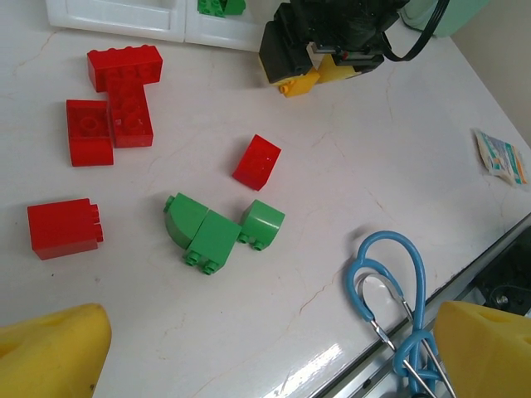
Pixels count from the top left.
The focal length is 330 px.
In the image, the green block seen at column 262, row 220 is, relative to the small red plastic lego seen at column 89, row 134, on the right.
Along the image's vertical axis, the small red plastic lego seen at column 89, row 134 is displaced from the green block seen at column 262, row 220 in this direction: up.
